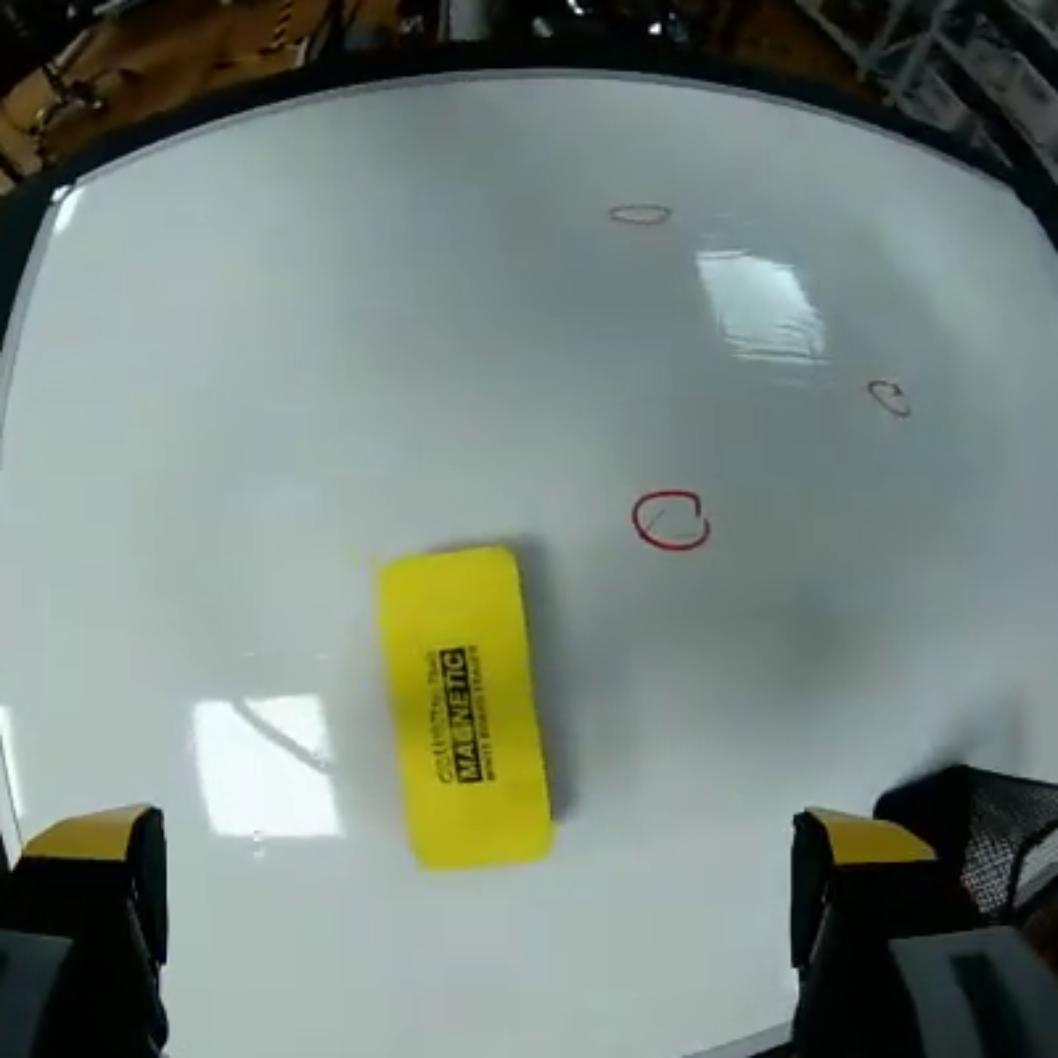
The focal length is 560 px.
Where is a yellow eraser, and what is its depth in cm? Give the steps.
Location: (450, 607)
Opposite edges: (395, 719), (534, 700)
Size in the image = √((534 - 395)² + (719 - 700)²) = 140 px
Real size ≈ 4.6 cm
Distance from the camera = focal length × real size / size in the image = 560 × 4.6 / 140 = 18.4 cm
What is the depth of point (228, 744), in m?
0.205
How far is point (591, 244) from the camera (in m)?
0.230
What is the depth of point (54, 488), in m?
0.220
